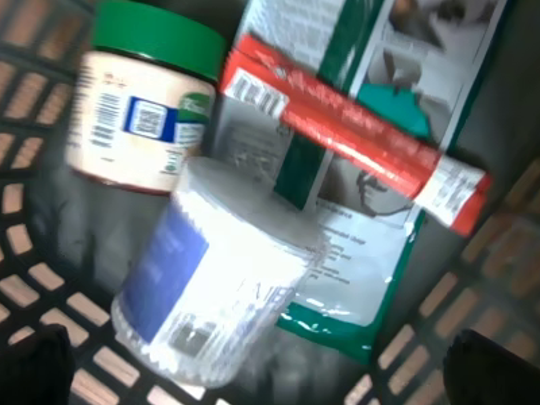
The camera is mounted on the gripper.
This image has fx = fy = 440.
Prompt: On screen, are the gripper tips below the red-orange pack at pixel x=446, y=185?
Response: yes

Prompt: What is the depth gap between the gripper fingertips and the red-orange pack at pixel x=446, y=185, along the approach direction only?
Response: 138 millimetres

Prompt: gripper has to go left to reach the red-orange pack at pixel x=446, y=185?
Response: no

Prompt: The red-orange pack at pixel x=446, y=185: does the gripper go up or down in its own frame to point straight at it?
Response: down

